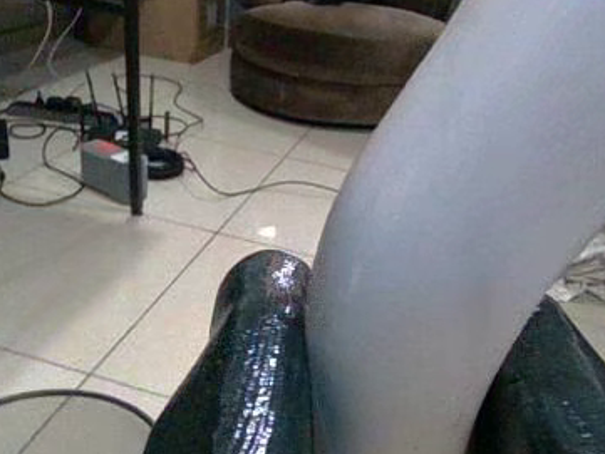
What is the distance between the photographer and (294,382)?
6.4 centimetres

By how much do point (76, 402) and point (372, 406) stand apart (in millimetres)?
648

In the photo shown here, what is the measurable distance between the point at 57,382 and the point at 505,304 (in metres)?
1.013

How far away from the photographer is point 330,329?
0.217 ft

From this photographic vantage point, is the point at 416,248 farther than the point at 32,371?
No

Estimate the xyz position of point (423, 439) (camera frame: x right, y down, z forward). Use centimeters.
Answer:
(1.2, 2.1, 6.5)

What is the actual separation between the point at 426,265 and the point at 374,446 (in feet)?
0.066

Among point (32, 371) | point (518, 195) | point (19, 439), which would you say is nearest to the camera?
point (518, 195)

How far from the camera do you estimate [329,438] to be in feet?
0.229

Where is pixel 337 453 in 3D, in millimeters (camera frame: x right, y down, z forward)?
(4, 24, 70)

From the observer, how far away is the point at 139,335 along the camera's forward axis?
108.9cm

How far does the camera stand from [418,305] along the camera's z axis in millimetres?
60

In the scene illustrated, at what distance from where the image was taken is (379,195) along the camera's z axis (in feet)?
0.205

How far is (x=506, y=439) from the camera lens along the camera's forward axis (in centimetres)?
6.0

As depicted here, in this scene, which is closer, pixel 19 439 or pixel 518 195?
pixel 518 195

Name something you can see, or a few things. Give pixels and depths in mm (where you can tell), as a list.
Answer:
- brown armchair (349, 9)
- white handle (527, 168)
- power strip (109, 161): 1466 mm

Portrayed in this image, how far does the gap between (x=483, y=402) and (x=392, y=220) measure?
21 millimetres

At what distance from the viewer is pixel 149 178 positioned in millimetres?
1602
